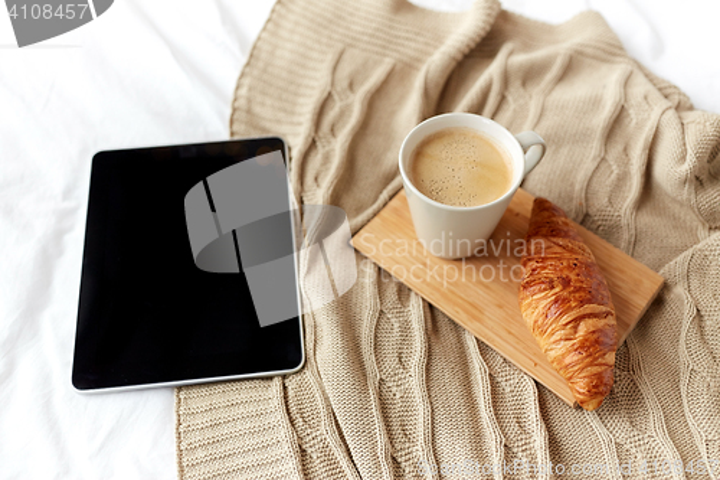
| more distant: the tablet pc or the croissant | The tablet pc. |
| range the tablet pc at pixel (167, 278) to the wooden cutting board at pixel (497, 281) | 26 centimetres. |
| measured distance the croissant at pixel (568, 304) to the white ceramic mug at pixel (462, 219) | 9 centimetres. |
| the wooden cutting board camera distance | 51 centimetres. |
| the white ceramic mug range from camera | 46 centimetres. |
